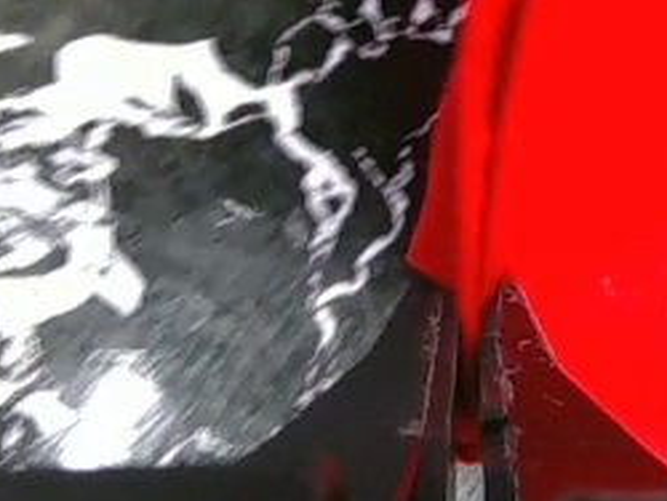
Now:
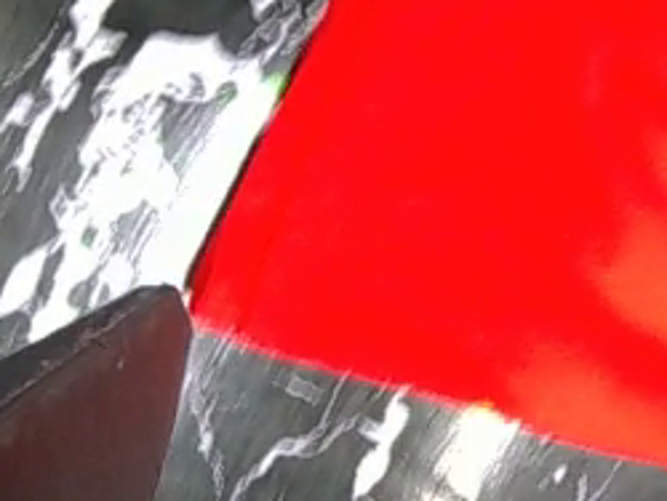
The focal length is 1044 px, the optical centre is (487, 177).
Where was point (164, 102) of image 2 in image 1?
[122, 138]
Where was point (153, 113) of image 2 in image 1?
[103, 156]
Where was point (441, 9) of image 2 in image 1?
out of view
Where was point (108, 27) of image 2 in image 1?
out of view
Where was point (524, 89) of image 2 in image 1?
out of view
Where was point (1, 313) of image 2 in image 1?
out of view
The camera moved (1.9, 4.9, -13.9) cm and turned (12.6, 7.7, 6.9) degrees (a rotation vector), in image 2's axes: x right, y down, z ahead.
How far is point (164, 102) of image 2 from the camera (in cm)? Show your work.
In image 1: (122, 138)
Lens distortion: small
Corrected for the turn = (122, 138) rotated by (-12.6, -7.7, -6.9) degrees = (-42, 431)
Shift in y = 431 − 102 = 329 px
Pixels from centre = 431 − 177 = 254 px
Depth = (focal length × move down − pixels from centre × move ahead) ÷ shift = (1044 × 4.9 − 254 × (-13.9)) ÷ 329 = (5115.6 − (-3530.6)) ÷ 329 = 8646.2 ÷ 329 = 26.3 cm
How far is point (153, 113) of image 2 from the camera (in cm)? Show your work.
In image 1: (103, 156)
Lens distortion: small
Corrected for the turn = (103, 156) rotated by (-12.6, -7.7, -6.9) degrees = (-64, 454)
Shift in y = 454 − 113 = 341 px
Pixels from centre = 454 − 177 = 277 px
Depth = (focal length × move down − pixels from centre × move ahead) ÷ shift = (1044 × 4.9 − 277 × (-13.9)) ÷ 341 = (5115.6 − (-3850.3)) ÷ 341 = 8965.9 ÷ 341 = 26.3 cm
